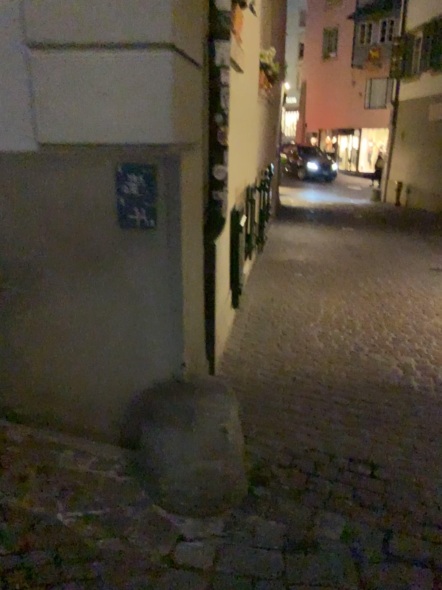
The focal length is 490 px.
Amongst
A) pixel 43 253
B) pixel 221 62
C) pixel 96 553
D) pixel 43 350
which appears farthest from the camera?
pixel 221 62

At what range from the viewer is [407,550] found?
1751mm

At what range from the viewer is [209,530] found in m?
1.80

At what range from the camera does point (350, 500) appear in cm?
199

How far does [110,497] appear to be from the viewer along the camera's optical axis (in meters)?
1.85

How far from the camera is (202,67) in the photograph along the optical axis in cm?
218

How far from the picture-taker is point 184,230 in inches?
83.4

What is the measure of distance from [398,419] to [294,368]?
2.56ft

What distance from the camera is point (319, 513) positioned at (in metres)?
1.91

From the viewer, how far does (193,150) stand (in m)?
2.17

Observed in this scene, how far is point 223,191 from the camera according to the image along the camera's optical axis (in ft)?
8.70

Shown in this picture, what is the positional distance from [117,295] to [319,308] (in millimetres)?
2943

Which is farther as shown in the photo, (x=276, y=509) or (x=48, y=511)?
(x=276, y=509)

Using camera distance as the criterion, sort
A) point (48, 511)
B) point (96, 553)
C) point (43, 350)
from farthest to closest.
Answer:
point (43, 350) → point (48, 511) → point (96, 553)

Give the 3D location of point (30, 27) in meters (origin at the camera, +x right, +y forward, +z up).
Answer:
(-0.66, 1.69, 0.90)

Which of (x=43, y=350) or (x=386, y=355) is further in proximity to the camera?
(x=386, y=355)

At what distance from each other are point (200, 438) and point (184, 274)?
0.71m

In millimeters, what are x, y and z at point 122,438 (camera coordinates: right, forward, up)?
(-417, 2084, -635)

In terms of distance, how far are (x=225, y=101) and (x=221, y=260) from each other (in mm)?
1279

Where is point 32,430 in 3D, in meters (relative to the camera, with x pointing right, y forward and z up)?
(-0.81, 2.12, -0.62)

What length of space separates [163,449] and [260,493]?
0.48 meters

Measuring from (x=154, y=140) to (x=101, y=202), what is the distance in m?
0.30
